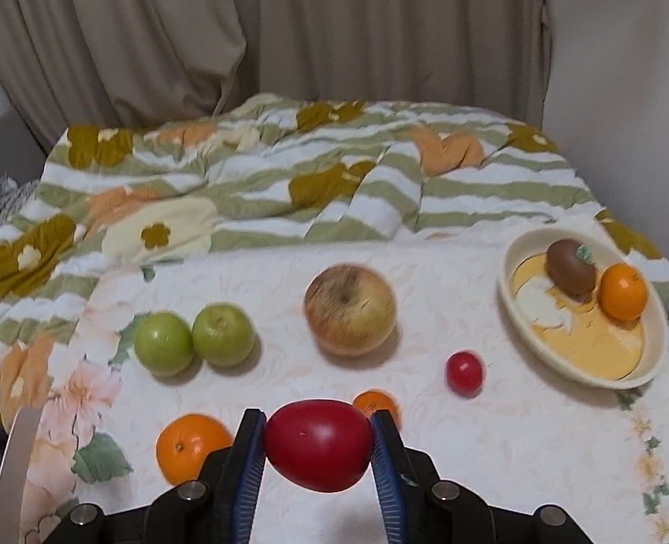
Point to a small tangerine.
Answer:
[376,402]

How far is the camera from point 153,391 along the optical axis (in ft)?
0.928

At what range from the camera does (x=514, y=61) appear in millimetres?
1156

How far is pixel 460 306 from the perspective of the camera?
0.327 m

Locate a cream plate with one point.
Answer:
(653, 353)

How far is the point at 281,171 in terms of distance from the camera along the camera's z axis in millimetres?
836

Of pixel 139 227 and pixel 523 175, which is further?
pixel 523 175

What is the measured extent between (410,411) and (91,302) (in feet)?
1.223

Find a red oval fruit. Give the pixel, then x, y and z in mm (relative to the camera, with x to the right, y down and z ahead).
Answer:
(317, 445), at (-5, 49, 96)

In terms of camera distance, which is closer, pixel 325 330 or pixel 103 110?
pixel 325 330

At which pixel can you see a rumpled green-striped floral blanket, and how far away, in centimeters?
(254, 185), 83.0 centimeters

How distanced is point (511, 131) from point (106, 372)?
3.843ft

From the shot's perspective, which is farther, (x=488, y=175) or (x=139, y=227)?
(x=488, y=175)

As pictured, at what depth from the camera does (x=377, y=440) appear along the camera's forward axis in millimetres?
98

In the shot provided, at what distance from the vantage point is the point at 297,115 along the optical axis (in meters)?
1.105

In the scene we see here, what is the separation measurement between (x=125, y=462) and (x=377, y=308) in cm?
24.1

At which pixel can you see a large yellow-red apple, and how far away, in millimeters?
(349, 309), 264 millimeters

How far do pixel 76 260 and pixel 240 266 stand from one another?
60.1 cm

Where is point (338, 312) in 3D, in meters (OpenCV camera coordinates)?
(0.003, 0.029, 0.265)

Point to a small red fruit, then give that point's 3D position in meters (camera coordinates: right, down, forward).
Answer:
[464, 372], at (0.098, 0.072, 0.255)

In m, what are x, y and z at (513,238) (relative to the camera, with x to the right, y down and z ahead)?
(0.182, -0.040, 0.342)

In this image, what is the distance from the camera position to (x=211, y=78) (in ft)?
3.747

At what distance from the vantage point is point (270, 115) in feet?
3.621
